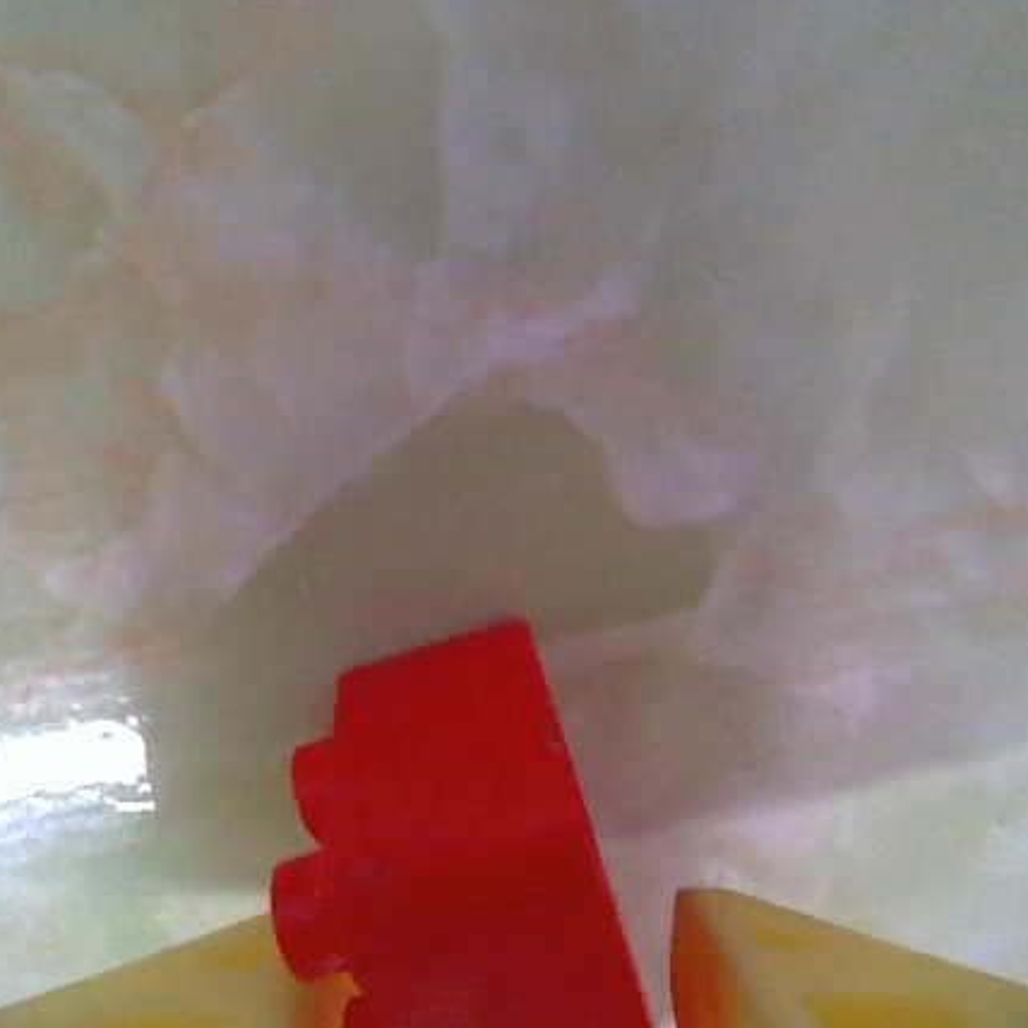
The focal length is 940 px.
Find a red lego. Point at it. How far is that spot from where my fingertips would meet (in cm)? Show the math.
Where the fingertips would meet: pixel (511, 937), depth: about 9.3 cm
Red lego: pixel (452, 887), depth: about 6.8 cm
Ahead = object depth - fingertip depth = 6.8 - 9.3 = -2.5 cm
Right of the fingertips: about -0.5 cm
Down from the fingertips: about -1.3 cm
Total distance = sqrt(ahead^2 + right^2 + down^2) = sqrt((-2.5)^2 + (-0.5)^2 + (-1.3)^2) = 2.9 cm
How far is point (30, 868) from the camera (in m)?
0.10
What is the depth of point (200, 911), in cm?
10.1
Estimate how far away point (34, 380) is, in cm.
7.7
